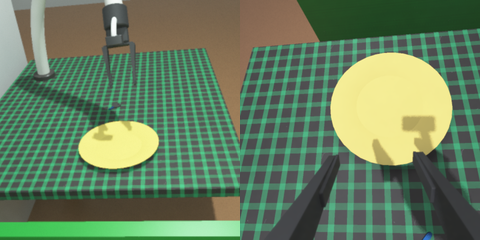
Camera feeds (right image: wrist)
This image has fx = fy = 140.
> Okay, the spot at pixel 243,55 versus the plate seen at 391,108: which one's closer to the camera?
Of the spot at pixel 243,55 and the plate seen at 391,108, the one in front from the camera's view is the plate seen at 391,108.
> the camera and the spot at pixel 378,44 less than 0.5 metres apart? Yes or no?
yes
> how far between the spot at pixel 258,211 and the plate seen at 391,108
The vector from the spot at pixel 258,211 to the plate seen at 391,108 has a length of 0.290 metres.
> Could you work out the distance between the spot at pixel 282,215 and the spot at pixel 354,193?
The real-world distance between the spot at pixel 282,215 and the spot at pixel 354,193 is approximately 0.125 metres.
